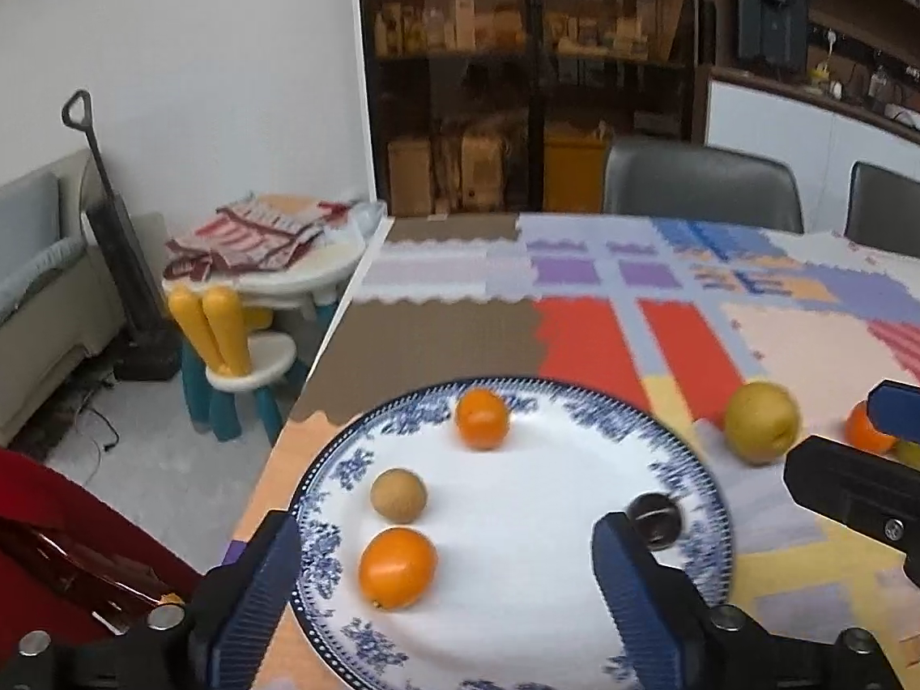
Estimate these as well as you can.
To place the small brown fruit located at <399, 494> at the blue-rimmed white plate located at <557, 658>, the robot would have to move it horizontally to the right in the image.
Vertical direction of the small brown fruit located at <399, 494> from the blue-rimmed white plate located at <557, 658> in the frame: up
